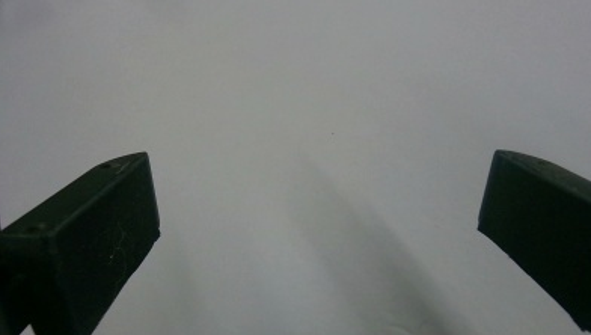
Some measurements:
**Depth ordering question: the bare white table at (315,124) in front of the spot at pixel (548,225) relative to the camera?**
nope

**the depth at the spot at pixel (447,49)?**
Close to 20 centimetres.

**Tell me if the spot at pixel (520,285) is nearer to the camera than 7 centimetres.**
nope

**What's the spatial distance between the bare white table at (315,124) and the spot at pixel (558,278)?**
The distance is about 14 centimetres.

